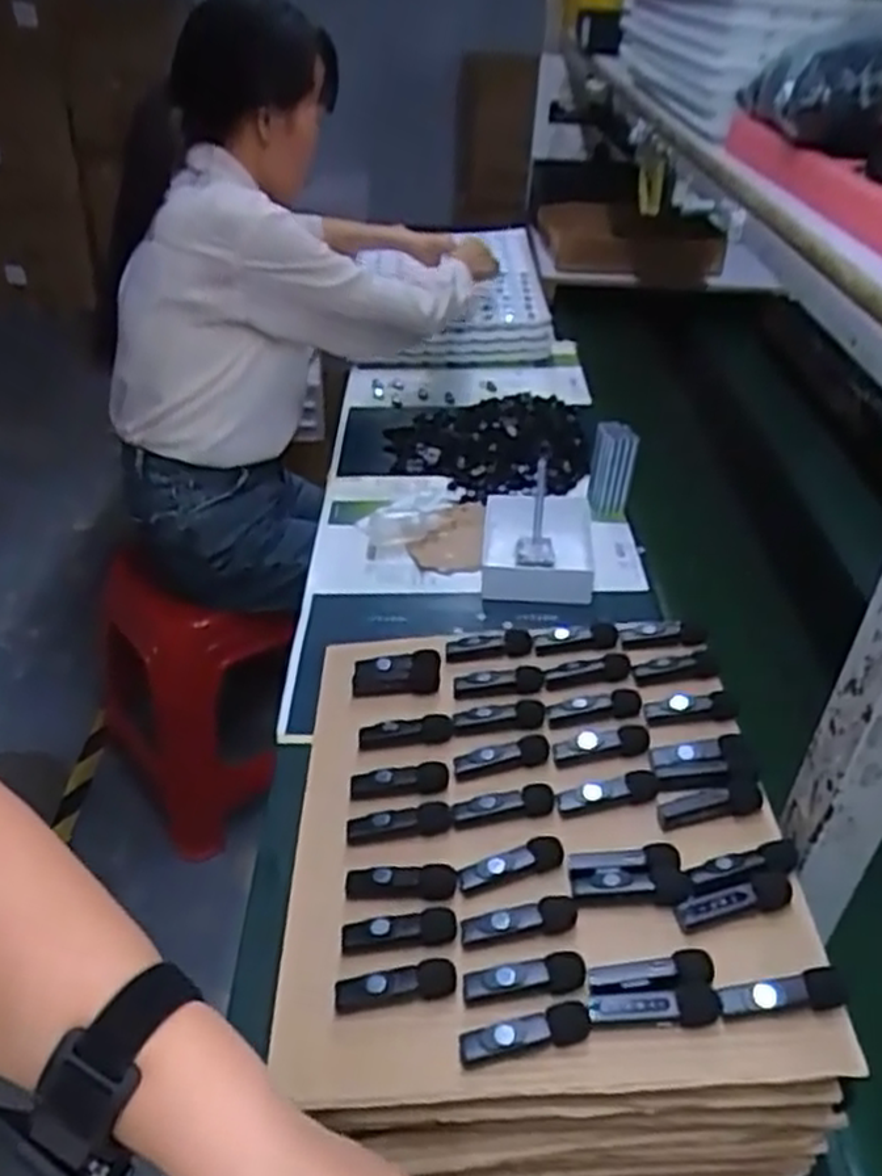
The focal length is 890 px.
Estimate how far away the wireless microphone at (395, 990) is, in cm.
47.7
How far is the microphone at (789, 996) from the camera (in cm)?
45.7
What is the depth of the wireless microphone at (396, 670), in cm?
67.4
